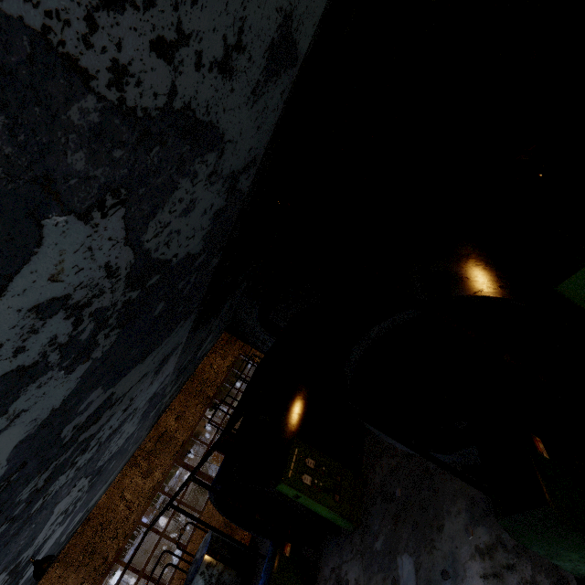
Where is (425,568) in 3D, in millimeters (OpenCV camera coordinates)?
(2535, 5252, 5574)

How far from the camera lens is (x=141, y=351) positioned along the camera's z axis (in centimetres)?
607

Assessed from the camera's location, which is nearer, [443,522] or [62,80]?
[62,80]

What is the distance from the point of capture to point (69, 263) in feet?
8.66

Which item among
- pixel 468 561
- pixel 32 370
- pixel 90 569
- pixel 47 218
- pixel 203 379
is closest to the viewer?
pixel 47 218

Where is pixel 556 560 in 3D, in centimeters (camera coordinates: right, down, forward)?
(323, 329, 359)

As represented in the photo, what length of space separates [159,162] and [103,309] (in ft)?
6.44

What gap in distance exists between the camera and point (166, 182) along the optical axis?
3354 millimetres

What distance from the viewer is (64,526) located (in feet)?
29.2

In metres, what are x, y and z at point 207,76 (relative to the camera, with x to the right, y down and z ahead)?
(-0.86, -2.17, 2.93)

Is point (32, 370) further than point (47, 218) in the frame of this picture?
Yes

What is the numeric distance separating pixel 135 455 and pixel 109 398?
10828mm

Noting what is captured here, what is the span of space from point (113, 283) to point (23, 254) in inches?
56.1

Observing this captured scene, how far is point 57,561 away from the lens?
10.8 metres

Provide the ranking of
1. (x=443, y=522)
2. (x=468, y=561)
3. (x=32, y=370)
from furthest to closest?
(x=443, y=522), (x=468, y=561), (x=32, y=370)

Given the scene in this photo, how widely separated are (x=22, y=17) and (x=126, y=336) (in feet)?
14.1

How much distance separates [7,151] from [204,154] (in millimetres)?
2383

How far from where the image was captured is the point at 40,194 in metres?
2.00

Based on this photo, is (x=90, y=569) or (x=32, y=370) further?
(x=90, y=569)

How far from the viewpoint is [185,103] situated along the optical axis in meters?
2.86

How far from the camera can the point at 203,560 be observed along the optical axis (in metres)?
11.3

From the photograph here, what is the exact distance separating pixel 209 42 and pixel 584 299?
4846mm

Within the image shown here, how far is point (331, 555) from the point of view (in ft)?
26.8
